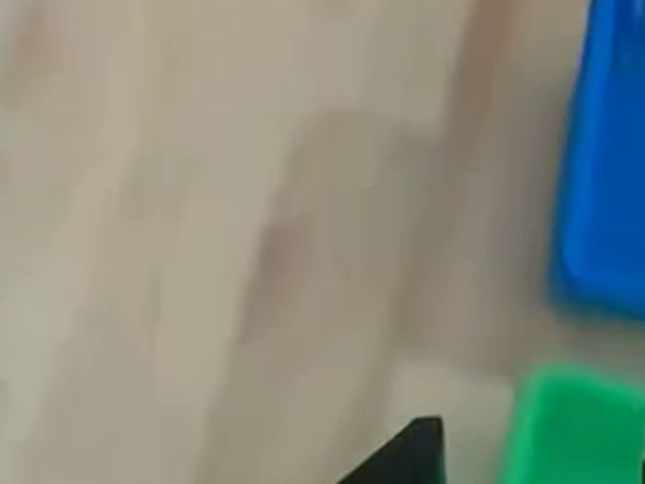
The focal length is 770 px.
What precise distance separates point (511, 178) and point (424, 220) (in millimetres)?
36

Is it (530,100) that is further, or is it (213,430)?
(530,100)

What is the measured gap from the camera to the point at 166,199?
10.20 inches

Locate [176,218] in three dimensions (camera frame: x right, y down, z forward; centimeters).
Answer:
(-4.4, -0.7, 25.7)

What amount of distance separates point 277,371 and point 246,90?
9.6 cm

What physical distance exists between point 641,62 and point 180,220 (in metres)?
0.167

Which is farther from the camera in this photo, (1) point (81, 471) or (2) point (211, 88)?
(2) point (211, 88)

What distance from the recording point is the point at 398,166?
0.266 meters

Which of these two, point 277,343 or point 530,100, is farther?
point 530,100

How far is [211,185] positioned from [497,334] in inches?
4.10

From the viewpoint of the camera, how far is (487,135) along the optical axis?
0.272 metres

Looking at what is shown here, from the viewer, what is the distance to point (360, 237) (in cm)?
25.7

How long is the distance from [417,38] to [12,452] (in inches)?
7.31

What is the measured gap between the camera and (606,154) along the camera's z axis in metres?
0.267

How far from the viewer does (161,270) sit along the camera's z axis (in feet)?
0.825

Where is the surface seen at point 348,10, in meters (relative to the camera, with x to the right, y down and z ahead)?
(0.011, -0.082, 0.285)

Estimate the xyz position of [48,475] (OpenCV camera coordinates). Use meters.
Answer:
(-0.076, 0.067, 0.231)

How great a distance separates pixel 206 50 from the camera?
0.277 m

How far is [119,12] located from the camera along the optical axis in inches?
11.02

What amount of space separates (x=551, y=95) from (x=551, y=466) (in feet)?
0.442

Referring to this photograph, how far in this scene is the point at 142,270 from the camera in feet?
0.825
